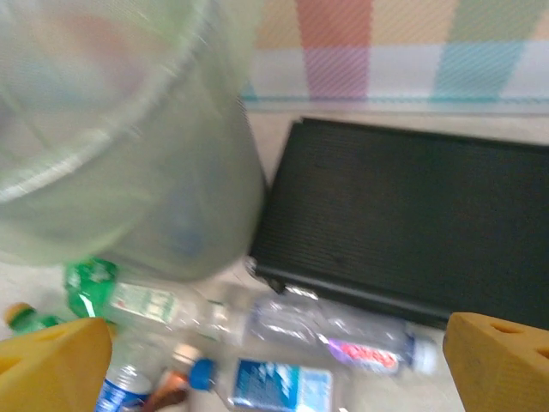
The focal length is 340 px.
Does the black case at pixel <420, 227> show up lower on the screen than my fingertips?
no
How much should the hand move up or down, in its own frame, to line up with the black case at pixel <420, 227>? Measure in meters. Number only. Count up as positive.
-0.092
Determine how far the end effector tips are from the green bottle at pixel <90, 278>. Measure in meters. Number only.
0.375
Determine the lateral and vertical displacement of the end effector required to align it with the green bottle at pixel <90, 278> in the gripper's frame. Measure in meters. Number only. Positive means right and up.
-0.216, -0.178
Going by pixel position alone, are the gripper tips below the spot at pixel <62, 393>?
no
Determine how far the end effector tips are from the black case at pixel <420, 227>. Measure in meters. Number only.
0.283
